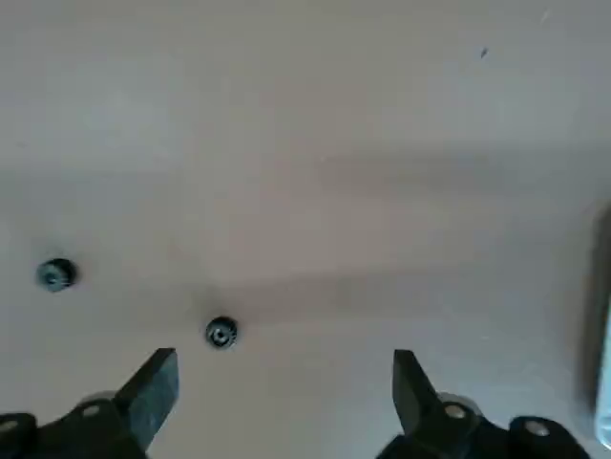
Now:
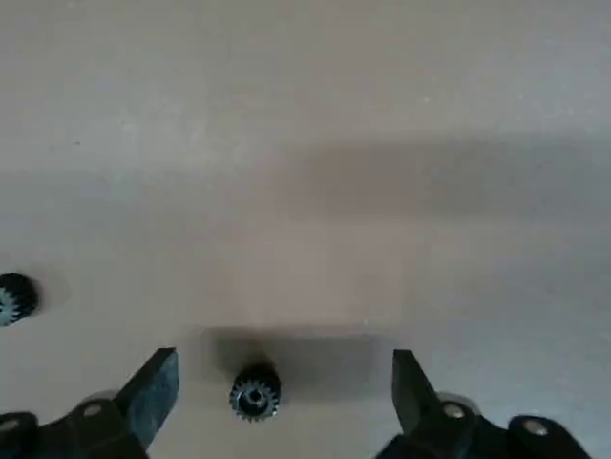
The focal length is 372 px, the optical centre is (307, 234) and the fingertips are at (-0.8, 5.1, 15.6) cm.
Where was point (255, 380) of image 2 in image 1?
[221, 323]
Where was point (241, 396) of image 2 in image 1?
[211, 334]
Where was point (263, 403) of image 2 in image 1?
[225, 339]
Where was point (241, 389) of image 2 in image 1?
[211, 330]
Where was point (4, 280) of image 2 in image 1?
[56, 262]
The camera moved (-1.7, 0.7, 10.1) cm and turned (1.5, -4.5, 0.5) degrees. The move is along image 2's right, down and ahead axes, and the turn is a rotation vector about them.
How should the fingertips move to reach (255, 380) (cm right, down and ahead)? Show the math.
Same point in image 1: (221, 323)
Lens distortion: small
Corrected for the turn = (221, 323) rotated by (-1.5, 4.5, -0.5) degrees = (252, 333)
Disparity in y = 333 - 380 = -47 px
Pixels from centre = 333 - 234 = 99 px
Depth = (focal length * move down - pixels from centre * move ahead) / disparity = (372 * 0.7 - 99 * 10.1) / (-47) = (260.4 - 999.9) / (-47) = -739.5 / (-47) = 15.7 cm
Right of the camera = (x - centre x) * depth / focal length = (255 - 307) * 15.7 / 372 = -2.2 cm
Down from the camera = (y - centre y) * depth / focal length = (380 - 234) * 15.7 / 372 = 6.2 cm
Offset = (right, down, depth) - fingertips = (-2.2, 6.2, 15.7) - (-0.8, 5.1, 15.6) = (-1.4, 1.1, 0.1) cm
Would the fingertips close on that exact spot? maybe
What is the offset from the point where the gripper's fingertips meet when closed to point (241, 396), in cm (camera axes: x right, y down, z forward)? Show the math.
Same point in image 1: (211, 334)
Lens distortion: small
Corrected for the turn = (211, 334) rotated by (-1.5, 4.5, -0.5) degrees = (242, 343)
Disparity in y = 343 - 396 = -53 px
Pixels from centre = 343 - 234 = 109 px
Depth = (focal length * move down - pixels from centre * move ahead) / disparity = (372 * 0.7 - 109 * 10.1) / (-53) = (260.4 - 1100.9) / (-53) = -840.5 / (-53) = 15.9 cm
Right of the camera = (x - centre x) * depth / focal length = (241 - 307) * 15.9 / 372 = -2.8 cm
Down from the camera = (y - centre y) * depth / focal length = (396 - 234) * 15.9 / 372 = 6.9 cm
Offset = (right, down, depth) - fingertips = (-2.8, 6.9, 15.9) - (-0.8, 5.1, 15.6) = (-2.0, 1.8, 0.3) cm
Would the fingertips close on that exact spot? no
